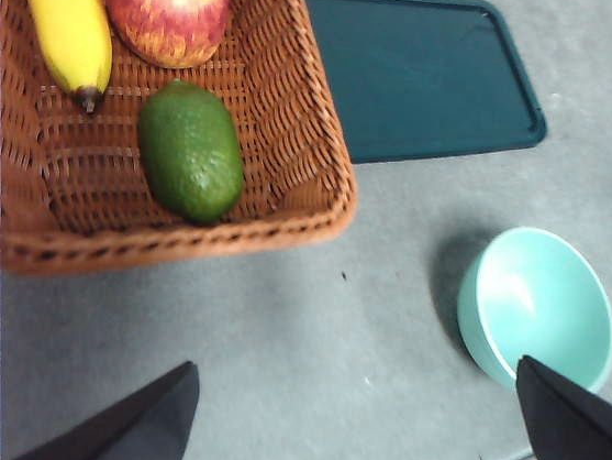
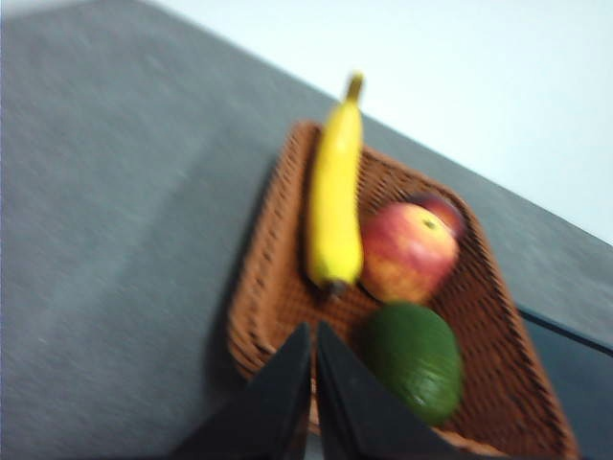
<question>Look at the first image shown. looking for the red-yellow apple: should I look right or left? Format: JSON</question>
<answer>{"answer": "left"}</answer>
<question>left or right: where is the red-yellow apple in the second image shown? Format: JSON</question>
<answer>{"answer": "right"}</answer>
